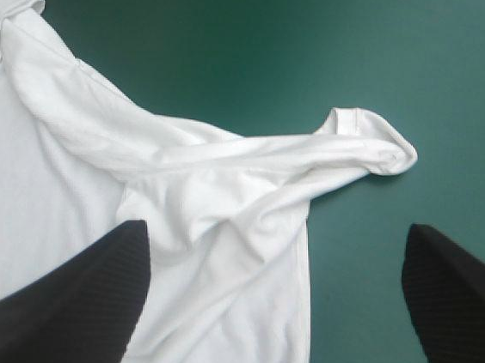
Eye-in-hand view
Need depth of the white T-shirt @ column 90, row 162 from the camera. [cm] 42.1
Check whether the white T-shirt lies right of the TCP. Write 1 for yes and 0 for no. 0
